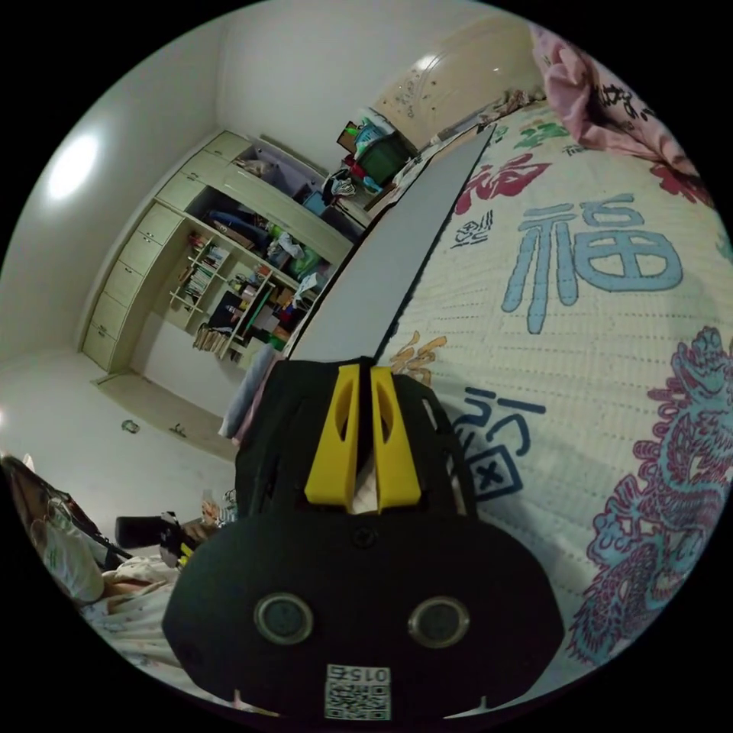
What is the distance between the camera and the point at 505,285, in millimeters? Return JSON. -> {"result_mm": 183}
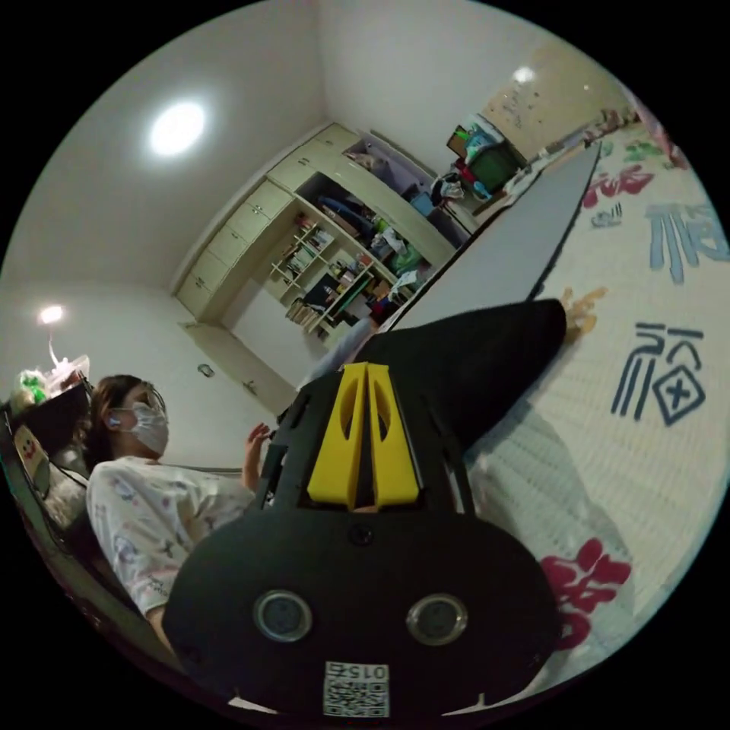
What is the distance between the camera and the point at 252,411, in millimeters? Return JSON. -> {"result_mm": 2816}
